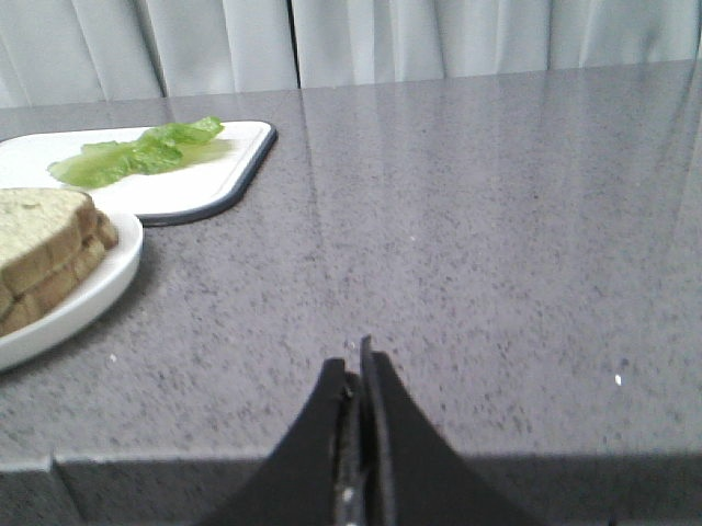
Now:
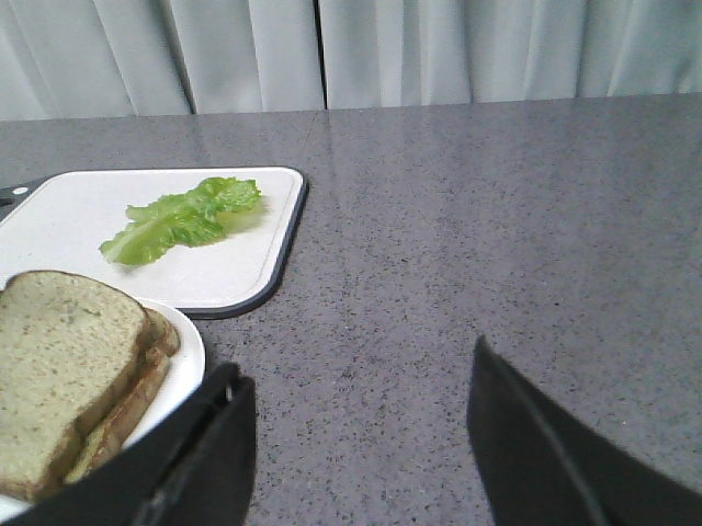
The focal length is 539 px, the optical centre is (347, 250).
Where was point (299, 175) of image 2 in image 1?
[268, 125]
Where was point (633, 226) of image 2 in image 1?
[612, 144]
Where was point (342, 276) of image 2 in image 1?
[308, 191]
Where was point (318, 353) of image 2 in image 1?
[278, 244]
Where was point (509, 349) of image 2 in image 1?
[488, 231]
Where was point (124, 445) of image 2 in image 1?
[47, 315]
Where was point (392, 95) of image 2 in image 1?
[365, 75]
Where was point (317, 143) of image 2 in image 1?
[289, 108]
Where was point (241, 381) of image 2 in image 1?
on the gripper
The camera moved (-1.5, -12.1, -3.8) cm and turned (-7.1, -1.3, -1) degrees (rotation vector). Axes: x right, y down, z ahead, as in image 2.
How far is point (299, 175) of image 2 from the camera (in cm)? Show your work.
In image 1: (268, 125)
Lens distortion: small
Corrected for the turn = (268, 125) rotated by (7.1, 1.3, 1) degrees = (281, 51)
Disparity in y = 51 - 175 = -124 px
Pixels from centre = 51 - 250 = -199 px
Depth = (focal length * move down - pixels from centre * move ahead) / disparity = (539 * (-12.1) - (-199) * (-3.8)) / (-124) = (-6521.9 - 756.2) / (-124) = -7278.1 / (-124) = 58.7 cm
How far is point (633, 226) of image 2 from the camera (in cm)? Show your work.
In image 1: (612, 144)
Lens distortion: small
Corrected for the turn = (612, 144) rotated by (7.1, 1.3, 1) degrees = (639, 76)
Disparity in y = 76 - 226 = -150 px
Pixels from centre = 76 - 250 = -174 px
Depth = (focal length * move down - pixels from centre * move ahead) / disparity = (539 * (-12.1) - (-174) * (-3.8)) / (-150) = (-6521.9 - 661.2) / (-150) = -7183.1 / (-150) = 47.9 cm
